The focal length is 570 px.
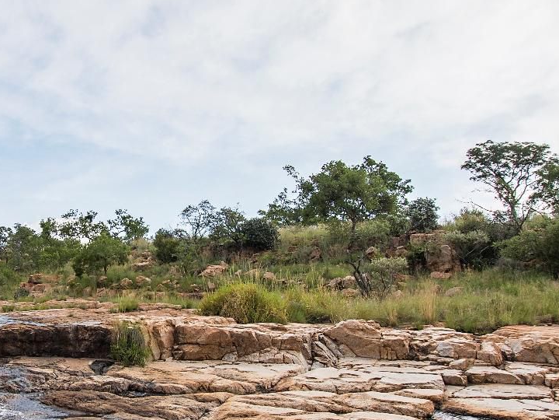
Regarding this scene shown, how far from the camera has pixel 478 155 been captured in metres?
25.5

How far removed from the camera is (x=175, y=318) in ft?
30.5

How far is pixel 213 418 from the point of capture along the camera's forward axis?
5.58m

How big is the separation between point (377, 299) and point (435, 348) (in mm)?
3401

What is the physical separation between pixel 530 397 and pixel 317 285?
806 cm

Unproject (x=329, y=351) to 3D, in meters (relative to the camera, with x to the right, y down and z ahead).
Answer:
(0.73, 2.20, 8.79)

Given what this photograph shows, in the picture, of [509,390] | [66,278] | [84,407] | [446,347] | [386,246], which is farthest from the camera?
[386,246]

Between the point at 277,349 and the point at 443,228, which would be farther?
the point at 443,228

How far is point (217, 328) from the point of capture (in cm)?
840

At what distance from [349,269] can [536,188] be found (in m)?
10.3

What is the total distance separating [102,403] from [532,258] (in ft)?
49.1

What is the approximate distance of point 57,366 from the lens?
7255 millimetres

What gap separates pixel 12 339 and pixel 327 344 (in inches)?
191

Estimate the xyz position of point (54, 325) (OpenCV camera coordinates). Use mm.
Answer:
(-3502, 1807, 8309)

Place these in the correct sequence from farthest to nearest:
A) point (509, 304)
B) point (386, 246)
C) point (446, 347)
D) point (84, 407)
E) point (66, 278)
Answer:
point (386, 246) > point (66, 278) > point (509, 304) > point (446, 347) > point (84, 407)

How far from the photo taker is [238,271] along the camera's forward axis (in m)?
17.0

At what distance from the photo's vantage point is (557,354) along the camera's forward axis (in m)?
8.58

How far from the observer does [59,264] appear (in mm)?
20002

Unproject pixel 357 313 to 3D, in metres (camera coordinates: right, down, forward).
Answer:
(1.41, 1.98, 10.86)

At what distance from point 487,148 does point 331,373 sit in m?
20.2

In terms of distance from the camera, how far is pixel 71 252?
19667mm

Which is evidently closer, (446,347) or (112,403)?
(112,403)

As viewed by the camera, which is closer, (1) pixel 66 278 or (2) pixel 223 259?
(1) pixel 66 278
